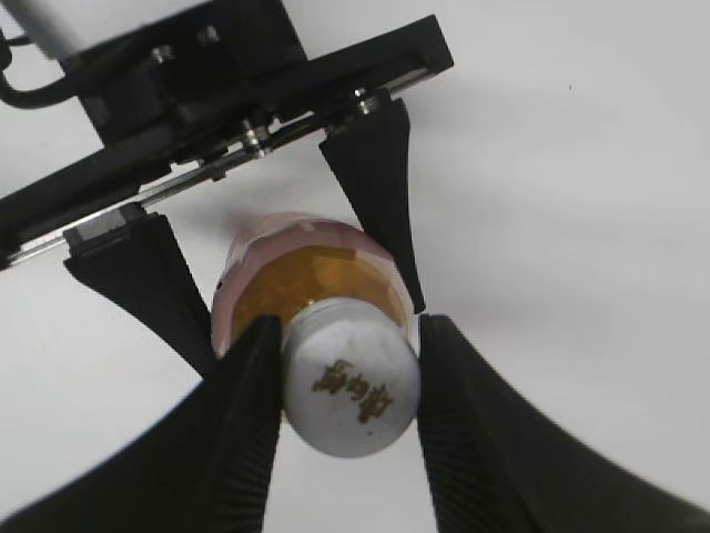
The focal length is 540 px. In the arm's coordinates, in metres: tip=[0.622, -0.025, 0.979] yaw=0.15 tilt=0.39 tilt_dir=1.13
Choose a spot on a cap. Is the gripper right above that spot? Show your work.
Cap: pixel (354, 383)
Spot straight below the gripper: (352, 360)
Gap right in the image ≈ -0.003 m
Gap up in the image ≈ 0.000 m
Image right, in the arm's axes = (cos(yaw), sin(yaw)) = (cos(0.15), sin(0.15)) = (0.989, 0.149)
Image up, in the arm's axes = (-sin(yaw), cos(yaw)) = (-0.149, 0.989)
Move = gap right × image right + gap up × image up = -0.003 × (0.989, 0.149) + 0.000 × (-0.149, 0.989) = (-0.003, 0.000) m
New position = tip + move = (0.622, -0.025) + (-0.003, 0.000) = (0.619, -0.025) m
Length of the move = √((-0.003)² + 0.000²) = 0.003 m
Lined up (within 0.02 m)? 0.003 < 0.02, so yes
